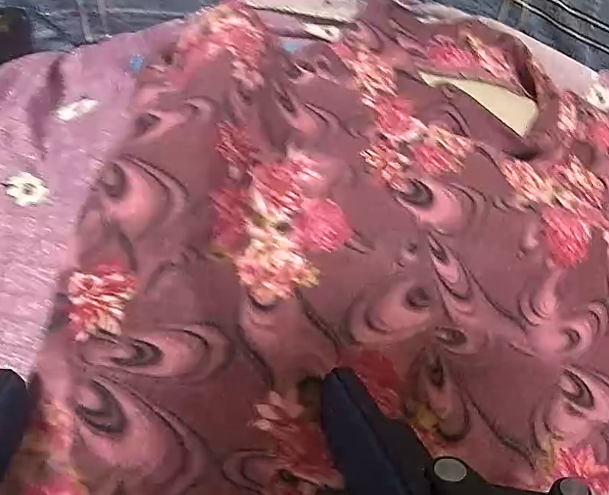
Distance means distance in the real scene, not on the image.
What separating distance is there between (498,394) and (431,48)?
7.59 inches

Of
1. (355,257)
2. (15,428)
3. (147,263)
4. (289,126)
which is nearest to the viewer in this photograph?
(15,428)

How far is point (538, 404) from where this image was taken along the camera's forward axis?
135mm

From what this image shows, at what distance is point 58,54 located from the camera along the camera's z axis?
0.26 metres

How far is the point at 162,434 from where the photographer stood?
102 mm

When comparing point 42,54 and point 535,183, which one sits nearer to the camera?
point 535,183

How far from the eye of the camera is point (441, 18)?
262 millimetres

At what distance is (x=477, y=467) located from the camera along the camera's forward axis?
115 millimetres

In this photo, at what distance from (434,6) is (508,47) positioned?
5.2 cm

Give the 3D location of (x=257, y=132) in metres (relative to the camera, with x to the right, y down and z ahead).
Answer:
(-0.017, -0.044, 0.175)

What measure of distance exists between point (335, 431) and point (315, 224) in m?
0.08

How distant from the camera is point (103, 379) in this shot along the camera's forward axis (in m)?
0.11

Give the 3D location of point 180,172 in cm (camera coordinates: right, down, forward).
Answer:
(-4.0, -2.5, 14.8)

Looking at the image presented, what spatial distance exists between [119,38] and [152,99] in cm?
14.8

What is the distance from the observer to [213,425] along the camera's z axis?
10.8cm

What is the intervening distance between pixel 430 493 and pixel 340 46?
22.6cm

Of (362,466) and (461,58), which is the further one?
(461,58)

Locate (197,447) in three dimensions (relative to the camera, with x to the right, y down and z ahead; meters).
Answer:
(-0.024, 0.048, 0.103)

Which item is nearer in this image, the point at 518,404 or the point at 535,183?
the point at 518,404

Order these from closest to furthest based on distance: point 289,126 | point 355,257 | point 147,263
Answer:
point 147,263
point 355,257
point 289,126

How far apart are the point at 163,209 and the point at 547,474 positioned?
14.6 cm

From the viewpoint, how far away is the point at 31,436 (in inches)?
3.79

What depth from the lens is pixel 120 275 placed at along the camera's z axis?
126 millimetres
